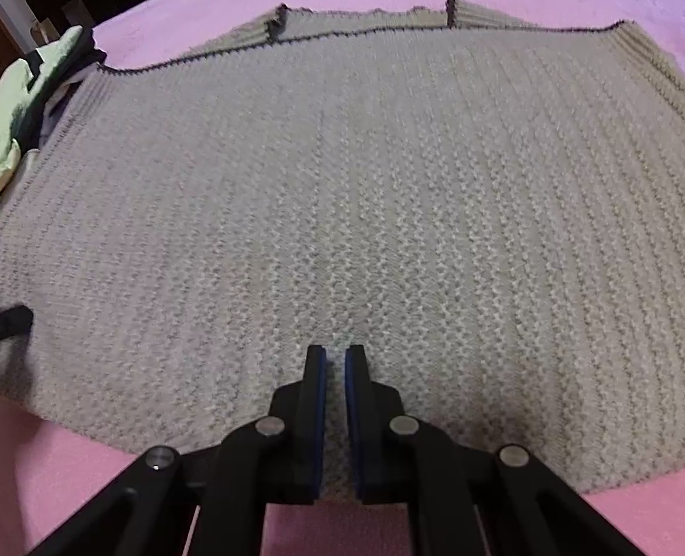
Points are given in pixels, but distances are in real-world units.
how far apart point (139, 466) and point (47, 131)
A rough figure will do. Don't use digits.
forty-five centimetres
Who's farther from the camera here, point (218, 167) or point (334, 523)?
point (218, 167)
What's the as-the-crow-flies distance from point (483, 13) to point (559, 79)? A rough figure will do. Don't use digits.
eleven centimetres
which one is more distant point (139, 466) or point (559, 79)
point (559, 79)
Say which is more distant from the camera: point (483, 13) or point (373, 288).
point (483, 13)
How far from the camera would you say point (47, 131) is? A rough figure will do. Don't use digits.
thirty centimetres
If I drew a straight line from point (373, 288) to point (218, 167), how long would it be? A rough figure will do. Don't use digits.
eleven centimetres
